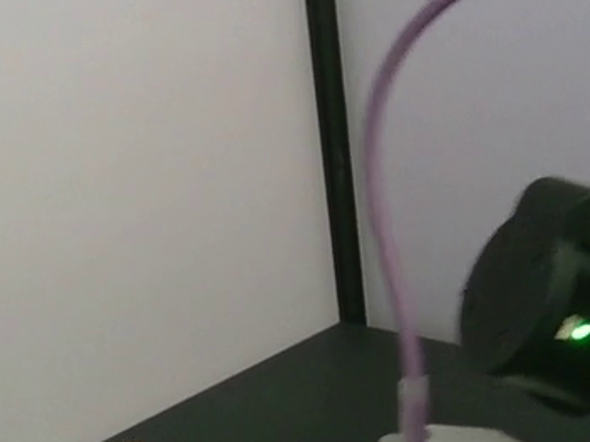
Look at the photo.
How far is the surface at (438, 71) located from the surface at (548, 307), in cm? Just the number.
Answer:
72.6
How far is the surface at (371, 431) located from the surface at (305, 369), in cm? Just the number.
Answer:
18.0
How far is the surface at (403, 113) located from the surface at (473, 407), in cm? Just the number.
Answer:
39.1
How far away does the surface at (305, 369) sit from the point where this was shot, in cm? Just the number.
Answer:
88.6
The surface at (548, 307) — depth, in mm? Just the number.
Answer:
218
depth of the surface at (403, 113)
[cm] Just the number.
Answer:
95.6
